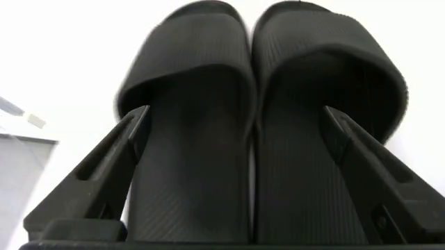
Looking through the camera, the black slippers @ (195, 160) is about 153 mm away.
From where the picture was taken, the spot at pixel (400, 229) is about 69 mm away.
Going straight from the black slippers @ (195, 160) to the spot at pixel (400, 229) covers 112 mm.
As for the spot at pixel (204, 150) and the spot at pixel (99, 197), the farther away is the spot at pixel (204, 150).
